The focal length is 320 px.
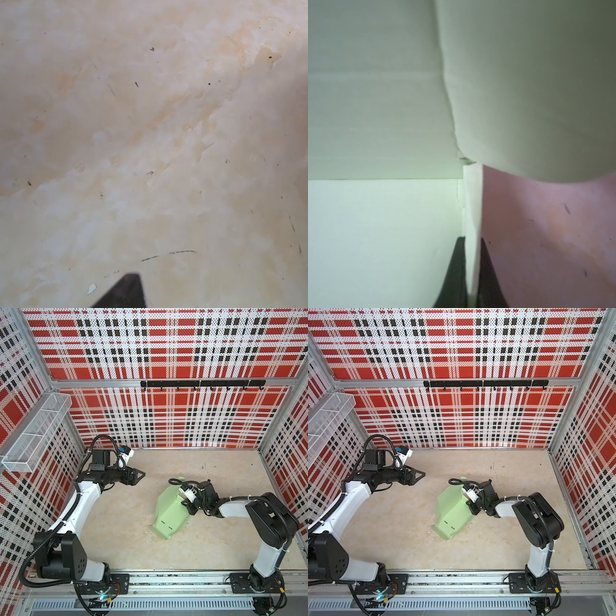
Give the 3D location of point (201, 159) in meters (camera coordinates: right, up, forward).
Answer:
(0.051, -0.006, 0.351)

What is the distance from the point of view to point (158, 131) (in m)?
0.36

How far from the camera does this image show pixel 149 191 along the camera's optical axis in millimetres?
343

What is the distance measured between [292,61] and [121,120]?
224 mm

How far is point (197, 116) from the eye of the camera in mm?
368

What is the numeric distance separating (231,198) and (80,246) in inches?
5.45

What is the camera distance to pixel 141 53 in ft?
1.29

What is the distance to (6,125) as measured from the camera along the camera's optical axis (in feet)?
1.20

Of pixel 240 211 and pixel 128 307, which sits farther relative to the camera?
pixel 240 211

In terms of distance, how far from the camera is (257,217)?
1.085 feet

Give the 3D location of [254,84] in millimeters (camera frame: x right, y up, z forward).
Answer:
(119, 78, 380)

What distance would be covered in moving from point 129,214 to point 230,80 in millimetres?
177

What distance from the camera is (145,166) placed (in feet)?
1.15

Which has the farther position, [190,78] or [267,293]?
[190,78]

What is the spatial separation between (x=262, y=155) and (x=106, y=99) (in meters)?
0.17

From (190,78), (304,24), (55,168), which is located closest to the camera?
(55,168)

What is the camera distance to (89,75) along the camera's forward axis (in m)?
0.38

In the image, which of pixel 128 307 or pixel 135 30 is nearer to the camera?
pixel 128 307

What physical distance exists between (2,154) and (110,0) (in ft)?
0.65

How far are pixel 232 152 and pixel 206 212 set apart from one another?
0.07 m

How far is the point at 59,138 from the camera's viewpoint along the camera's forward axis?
361 mm

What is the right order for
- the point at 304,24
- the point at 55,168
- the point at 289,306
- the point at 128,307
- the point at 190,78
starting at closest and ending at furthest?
the point at 128,307 < the point at 289,306 < the point at 55,168 < the point at 190,78 < the point at 304,24

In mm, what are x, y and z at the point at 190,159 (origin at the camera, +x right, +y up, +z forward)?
(39, -6, 351)
